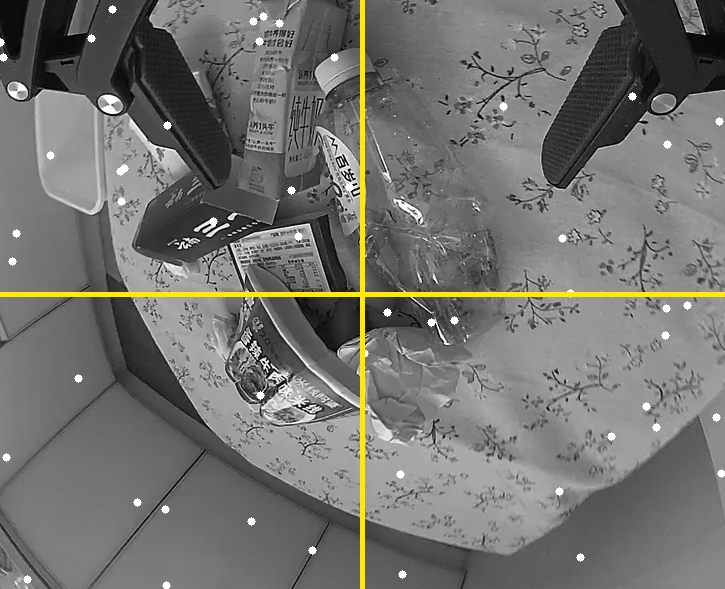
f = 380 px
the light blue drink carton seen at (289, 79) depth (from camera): 0.176 metres
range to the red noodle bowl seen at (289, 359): 0.252 metres
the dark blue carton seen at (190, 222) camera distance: 0.232 metres
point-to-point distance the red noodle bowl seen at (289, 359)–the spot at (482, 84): 0.208 metres
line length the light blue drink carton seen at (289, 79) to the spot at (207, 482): 1.020 metres
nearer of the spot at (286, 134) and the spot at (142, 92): the spot at (142, 92)
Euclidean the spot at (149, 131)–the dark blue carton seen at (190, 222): 0.167 metres
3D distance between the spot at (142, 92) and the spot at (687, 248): 0.268 metres
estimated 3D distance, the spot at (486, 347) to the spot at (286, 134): 0.189 metres
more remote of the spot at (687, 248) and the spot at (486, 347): the spot at (486, 347)
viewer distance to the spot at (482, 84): 0.183 metres
